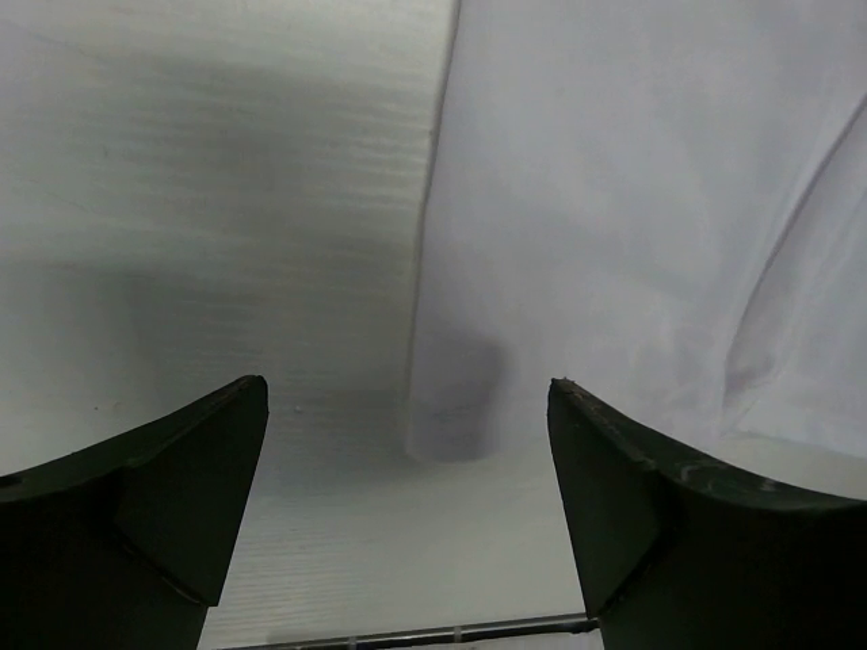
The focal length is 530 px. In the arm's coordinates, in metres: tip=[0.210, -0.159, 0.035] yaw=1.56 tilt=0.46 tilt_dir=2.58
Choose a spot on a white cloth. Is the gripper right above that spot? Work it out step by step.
White cloth: at (645, 220)
Where the gripper would land: (386, 343)
Offset right in the picture ≈ 0.085 m
Offset up in the picture ≈ 0.036 m
Picture right, in the arm's axes = (cos(yaw), sin(yaw)) = (cos(1.56), sin(1.56)) = (0.011, 1.000)
Picture up, in the arm's axes = (-sin(yaw), cos(yaw)) = (-1.000, 0.011)
Move = offset right * picture right + offset up * picture up = 0.085 * (0.011, 1.000) + 0.036 * (-1.000, 0.011) = (-0.035, 0.085) m
New position = tip + move = (0.210, -0.159) + (-0.035, 0.085) = (0.175, -0.074) m
Length of the move = sqrt((-0.035)^2 + 0.085^2) = 0.092 m
Lined up (within 0.02 m)? 0.092 >= 0.02, so no
